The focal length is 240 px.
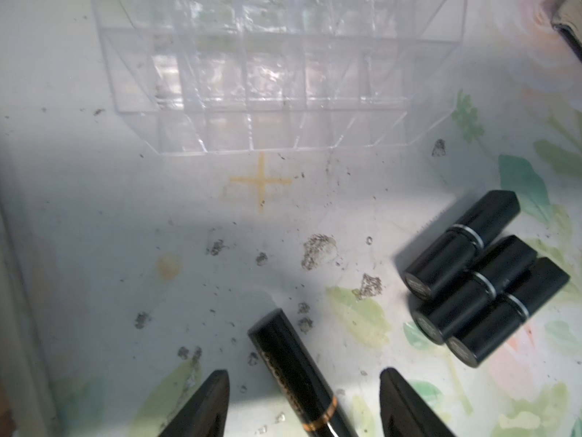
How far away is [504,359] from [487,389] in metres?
0.020

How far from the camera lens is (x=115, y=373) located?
0.373 ft

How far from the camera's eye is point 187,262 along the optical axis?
124 millimetres

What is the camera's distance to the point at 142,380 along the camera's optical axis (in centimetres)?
11.4

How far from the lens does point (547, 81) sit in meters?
0.168

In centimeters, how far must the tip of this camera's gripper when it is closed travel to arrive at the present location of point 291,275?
4.7

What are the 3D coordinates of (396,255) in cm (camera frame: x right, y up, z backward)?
(6.1, -2.1, -13.7)

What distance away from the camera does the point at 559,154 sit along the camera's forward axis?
0.531ft

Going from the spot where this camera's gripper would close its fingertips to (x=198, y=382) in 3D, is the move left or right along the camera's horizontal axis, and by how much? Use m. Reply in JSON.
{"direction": "left", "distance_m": 0.050}

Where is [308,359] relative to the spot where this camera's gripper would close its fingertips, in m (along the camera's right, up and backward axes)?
(0.003, -0.006, -0.020)

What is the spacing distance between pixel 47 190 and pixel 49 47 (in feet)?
0.219

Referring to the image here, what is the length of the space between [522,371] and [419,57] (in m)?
0.193

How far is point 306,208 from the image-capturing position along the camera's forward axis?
135 mm

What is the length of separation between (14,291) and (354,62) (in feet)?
0.668

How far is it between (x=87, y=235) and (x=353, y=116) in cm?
14.9

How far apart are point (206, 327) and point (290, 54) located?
0.478ft

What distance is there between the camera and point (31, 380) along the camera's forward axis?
0.110 meters

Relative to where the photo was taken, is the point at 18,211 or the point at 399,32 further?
the point at 399,32

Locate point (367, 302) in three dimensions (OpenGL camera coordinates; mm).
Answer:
(43, -44, -131)

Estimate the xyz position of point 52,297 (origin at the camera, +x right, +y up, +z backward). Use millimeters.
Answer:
(-108, -34, -116)

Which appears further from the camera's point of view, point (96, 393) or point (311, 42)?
point (311, 42)

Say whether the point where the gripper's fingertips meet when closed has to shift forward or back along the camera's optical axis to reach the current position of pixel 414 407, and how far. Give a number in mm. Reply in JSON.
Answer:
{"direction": "back", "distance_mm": 28}

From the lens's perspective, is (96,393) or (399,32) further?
(399,32)

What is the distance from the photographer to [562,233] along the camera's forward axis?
0.154m

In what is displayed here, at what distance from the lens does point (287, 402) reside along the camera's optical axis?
0.120 metres
